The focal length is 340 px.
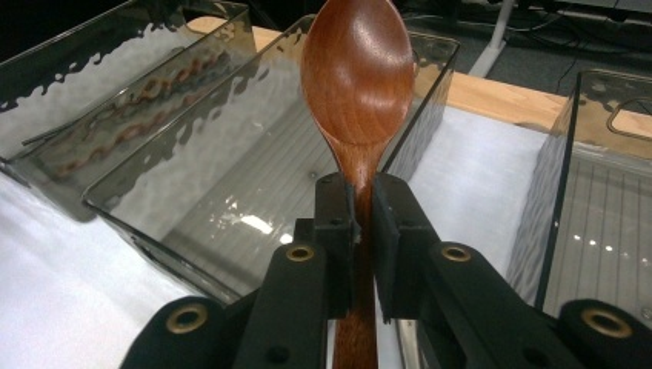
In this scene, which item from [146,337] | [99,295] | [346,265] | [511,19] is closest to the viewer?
[146,337]

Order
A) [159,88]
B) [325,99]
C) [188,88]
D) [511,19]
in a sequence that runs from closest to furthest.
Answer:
[325,99], [159,88], [188,88], [511,19]

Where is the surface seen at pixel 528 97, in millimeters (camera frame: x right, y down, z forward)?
(227, -96, 371)

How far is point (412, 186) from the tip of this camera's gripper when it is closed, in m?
0.176

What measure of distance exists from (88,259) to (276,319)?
0.886 feet

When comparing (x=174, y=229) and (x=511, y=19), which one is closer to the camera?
(x=174, y=229)

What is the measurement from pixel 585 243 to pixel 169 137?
0.985ft

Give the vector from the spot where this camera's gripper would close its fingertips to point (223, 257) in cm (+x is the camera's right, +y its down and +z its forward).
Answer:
(-8.4, 4.8, 13.5)

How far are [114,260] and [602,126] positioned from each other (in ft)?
1.287

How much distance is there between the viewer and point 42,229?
0.278 meters

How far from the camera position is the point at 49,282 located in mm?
246

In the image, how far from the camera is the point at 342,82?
10.0 cm

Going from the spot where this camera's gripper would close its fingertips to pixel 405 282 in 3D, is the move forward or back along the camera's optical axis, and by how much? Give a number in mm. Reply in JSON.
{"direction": "back", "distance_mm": 35}

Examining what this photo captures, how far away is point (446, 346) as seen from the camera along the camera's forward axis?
0.065 meters

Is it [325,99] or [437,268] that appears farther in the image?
[325,99]

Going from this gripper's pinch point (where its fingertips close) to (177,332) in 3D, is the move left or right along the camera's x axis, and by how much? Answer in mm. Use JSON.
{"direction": "left", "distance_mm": 33}

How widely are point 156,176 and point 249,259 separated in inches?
3.53

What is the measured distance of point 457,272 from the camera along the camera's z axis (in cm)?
6.4

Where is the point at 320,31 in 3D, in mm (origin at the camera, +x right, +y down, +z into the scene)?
(-1, -47, 102)

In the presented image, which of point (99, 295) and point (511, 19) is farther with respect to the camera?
point (511, 19)

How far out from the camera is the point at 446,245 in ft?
0.240

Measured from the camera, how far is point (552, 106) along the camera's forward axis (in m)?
0.358

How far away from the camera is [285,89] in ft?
1.110

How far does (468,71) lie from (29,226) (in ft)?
5.137

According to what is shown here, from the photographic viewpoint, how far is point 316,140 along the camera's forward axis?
12.59 inches

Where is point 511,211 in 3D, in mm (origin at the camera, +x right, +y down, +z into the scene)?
(142, 21, 255)

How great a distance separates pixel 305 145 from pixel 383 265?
0.243 m
